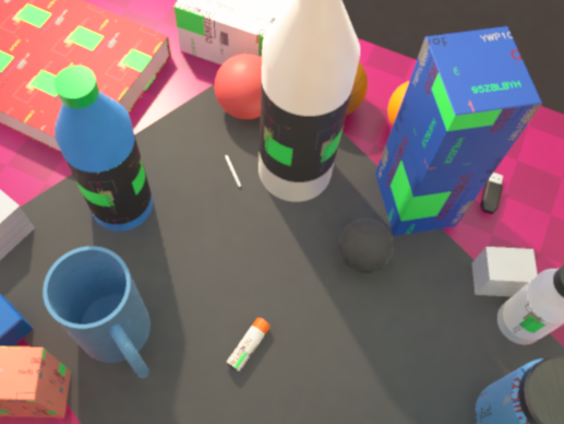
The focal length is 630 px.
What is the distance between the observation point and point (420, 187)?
54.0cm

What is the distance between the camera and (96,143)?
1.604 ft

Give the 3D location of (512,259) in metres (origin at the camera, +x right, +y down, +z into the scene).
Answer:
(0.209, 0.043, 0.581)

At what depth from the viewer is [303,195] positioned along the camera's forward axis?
0.631 m

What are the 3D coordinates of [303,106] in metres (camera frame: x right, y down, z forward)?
(0.017, -0.083, 0.497)

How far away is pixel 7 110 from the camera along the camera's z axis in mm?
635

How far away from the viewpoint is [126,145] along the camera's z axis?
510 millimetres

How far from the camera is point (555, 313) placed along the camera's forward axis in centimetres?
51.3

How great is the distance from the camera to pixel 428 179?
0.530 m

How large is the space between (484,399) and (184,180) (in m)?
0.348

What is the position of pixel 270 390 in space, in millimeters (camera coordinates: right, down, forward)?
(-11, 158, 557)

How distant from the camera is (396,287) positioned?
0.606m

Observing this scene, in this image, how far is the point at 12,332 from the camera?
0.543 m
